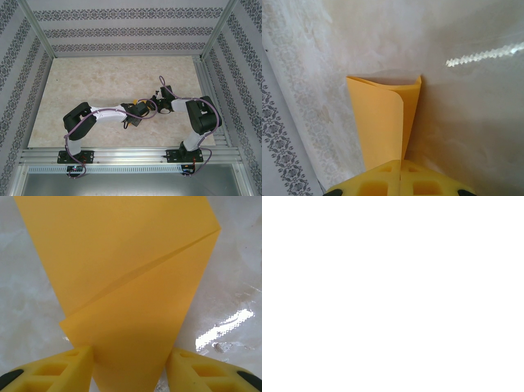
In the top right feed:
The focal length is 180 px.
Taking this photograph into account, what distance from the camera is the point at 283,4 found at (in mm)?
238

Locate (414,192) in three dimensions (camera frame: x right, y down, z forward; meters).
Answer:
(0.008, 0.036, 0.069)

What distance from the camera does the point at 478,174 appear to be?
0.253 ft

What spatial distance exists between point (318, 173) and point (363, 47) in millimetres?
580

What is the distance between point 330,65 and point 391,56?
0.321ft

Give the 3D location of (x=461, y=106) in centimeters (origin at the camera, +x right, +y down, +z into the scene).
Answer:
(2.8, 0.3, 7.3)

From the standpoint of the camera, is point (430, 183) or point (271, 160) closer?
point (430, 183)

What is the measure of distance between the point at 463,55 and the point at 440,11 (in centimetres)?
1.8

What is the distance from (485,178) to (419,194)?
0.029 meters

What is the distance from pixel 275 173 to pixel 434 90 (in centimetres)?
74.5

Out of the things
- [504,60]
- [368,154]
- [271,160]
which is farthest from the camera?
[271,160]

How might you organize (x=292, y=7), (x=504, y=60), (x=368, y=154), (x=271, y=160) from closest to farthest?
(x=504, y=60), (x=368, y=154), (x=292, y=7), (x=271, y=160)

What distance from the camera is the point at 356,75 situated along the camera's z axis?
13.9 centimetres

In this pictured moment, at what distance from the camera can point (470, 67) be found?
65mm

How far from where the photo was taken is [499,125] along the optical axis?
6.3 cm

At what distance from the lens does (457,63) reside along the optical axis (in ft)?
0.225

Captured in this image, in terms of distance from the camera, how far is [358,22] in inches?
4.44

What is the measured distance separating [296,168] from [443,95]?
740 millimetres

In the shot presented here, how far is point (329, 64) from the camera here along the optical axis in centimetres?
17.8

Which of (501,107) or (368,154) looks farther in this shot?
(368,154)

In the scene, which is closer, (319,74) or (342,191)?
(342,191)

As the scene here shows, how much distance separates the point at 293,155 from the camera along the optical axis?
2.183ft

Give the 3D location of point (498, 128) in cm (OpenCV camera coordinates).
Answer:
(3.8, 1.1, 6.3)
